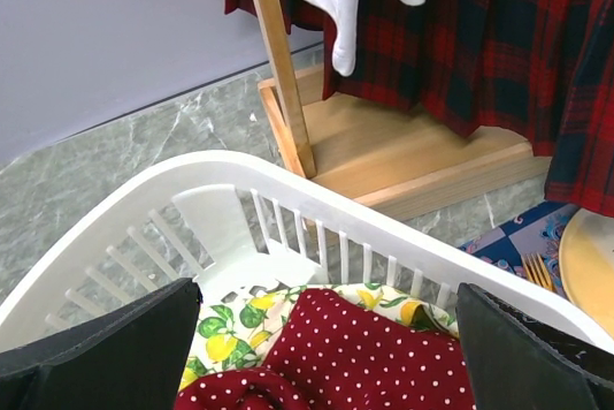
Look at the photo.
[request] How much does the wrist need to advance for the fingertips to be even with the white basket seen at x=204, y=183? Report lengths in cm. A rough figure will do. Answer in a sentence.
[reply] The along-axis distance from the fingertips to the white basket seen at x=204, y=183 works out to 20 cm.
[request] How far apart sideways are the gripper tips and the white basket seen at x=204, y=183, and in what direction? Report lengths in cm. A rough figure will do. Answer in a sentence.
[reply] The lateral shift required before the jaws line up with the white basket seen at x=204, y=183 is 12 cm left.
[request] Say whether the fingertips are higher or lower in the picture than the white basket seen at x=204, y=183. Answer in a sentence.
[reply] In the picture, the fingertips appear lower than the white basket seen at x=204, y=183.
